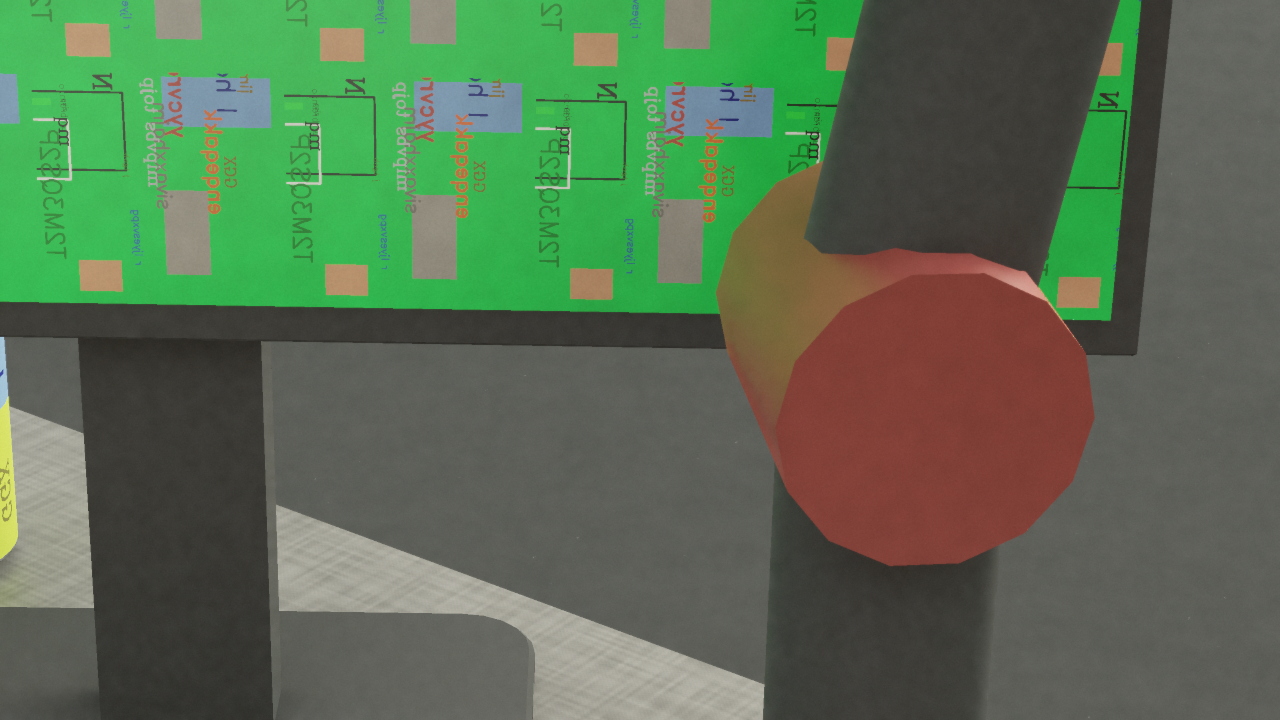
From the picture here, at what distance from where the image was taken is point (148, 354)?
86.7cm

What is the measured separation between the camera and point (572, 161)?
2.733 feet

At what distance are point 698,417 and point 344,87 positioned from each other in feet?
6.076

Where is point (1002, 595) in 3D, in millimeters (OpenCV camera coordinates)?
(298, 193, 2359)

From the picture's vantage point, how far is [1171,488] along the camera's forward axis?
8.367 ft

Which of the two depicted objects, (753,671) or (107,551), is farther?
(753,671)

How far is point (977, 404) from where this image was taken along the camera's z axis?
2.271 feet

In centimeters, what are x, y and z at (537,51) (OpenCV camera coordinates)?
(-2.9, -8.8, 82.0)

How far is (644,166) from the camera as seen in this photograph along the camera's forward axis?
2.736 ft

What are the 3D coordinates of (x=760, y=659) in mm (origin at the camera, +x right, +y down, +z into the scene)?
(94, 235, 2252)

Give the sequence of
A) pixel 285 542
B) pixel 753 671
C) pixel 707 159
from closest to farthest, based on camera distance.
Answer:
pixel 707 159 → pixel 285 542 → pixel 753 671

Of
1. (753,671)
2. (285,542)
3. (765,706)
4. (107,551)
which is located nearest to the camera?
(765,706)

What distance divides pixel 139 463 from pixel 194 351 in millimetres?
42

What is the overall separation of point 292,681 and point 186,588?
0.065 meters

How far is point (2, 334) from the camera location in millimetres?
853

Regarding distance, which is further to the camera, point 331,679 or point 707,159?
point 331,679

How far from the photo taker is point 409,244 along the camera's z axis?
843 millimetres

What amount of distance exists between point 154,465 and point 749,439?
5.775 ft

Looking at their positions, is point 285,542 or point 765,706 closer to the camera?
point 765,706

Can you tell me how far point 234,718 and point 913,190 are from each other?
0.340 meters

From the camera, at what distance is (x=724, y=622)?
230.6cm

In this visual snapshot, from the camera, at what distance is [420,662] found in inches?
37.79

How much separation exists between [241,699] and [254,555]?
0.171 feet
